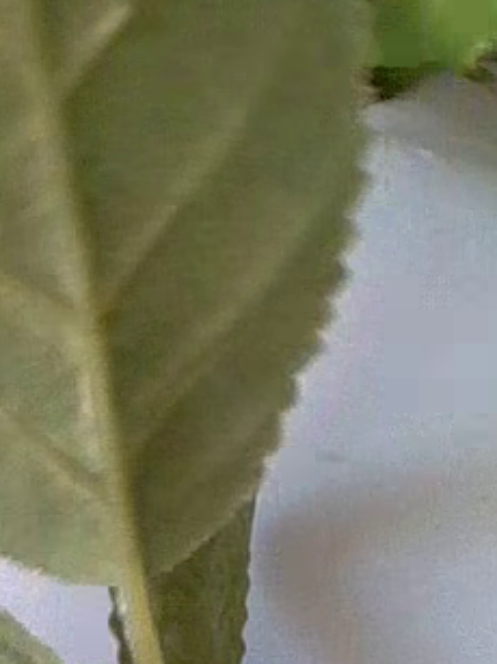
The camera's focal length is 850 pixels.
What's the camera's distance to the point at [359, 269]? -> 11.8 centimeters
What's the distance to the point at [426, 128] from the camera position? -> 12.0 centimeters
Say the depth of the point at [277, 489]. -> 11.5 centimeters
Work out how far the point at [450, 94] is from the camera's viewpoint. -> 12.1 centimeters
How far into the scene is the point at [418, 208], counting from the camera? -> 11.9 centimeters
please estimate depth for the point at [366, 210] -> 11.8 centimeters
